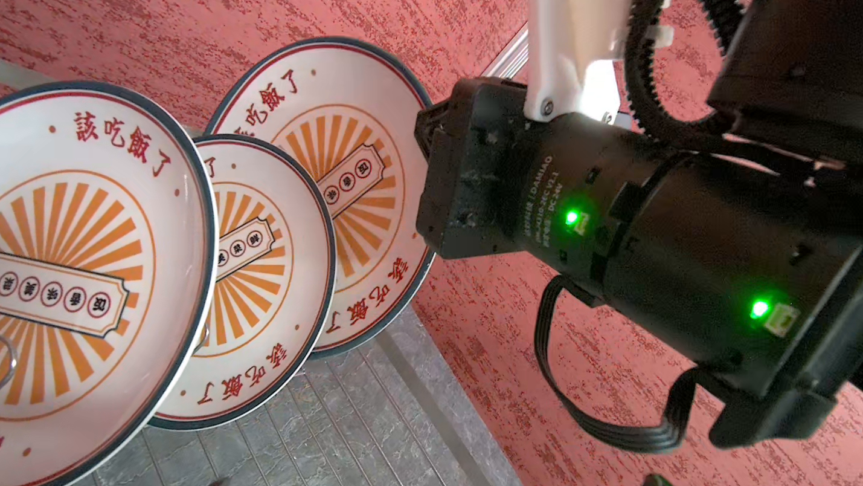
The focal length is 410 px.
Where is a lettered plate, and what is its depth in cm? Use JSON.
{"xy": [278, 245], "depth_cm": 27.5}
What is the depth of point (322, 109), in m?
0.28
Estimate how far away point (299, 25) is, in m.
0.48
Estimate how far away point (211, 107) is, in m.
0.50
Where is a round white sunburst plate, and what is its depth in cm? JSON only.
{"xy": [72, 185], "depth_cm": 20.5}
